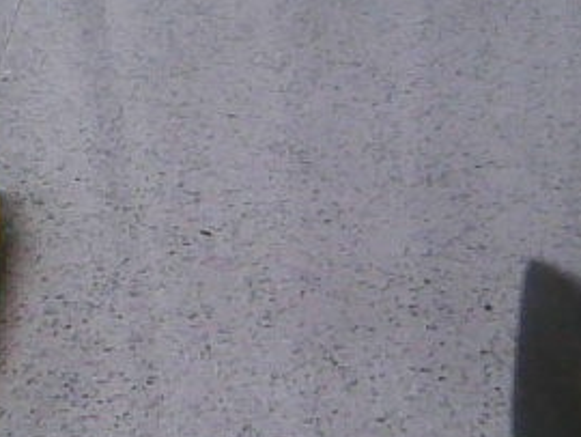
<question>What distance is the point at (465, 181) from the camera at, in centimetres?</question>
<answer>50.6 centimetres</answer>
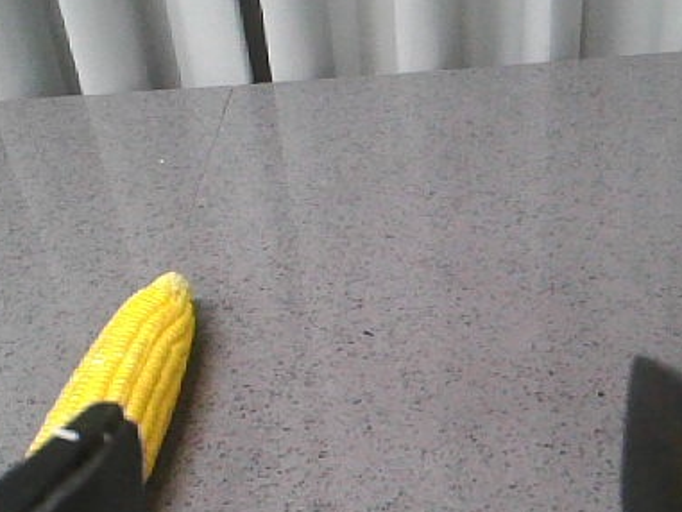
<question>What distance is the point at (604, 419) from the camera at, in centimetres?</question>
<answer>41.4 centimetres</answer>
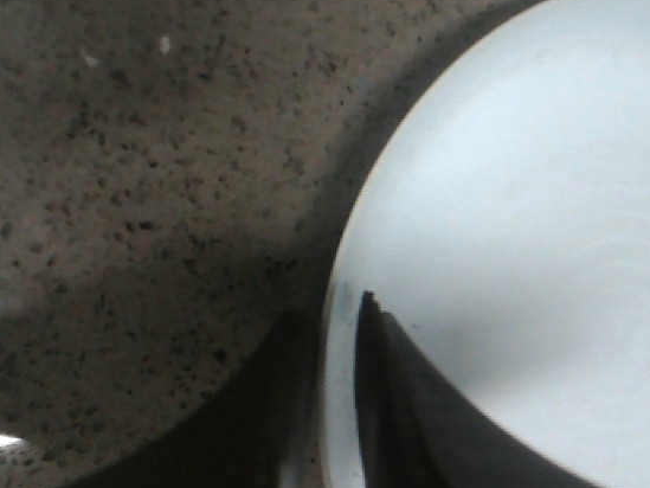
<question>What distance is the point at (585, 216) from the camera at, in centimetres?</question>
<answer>15.3 centimetres</answer>
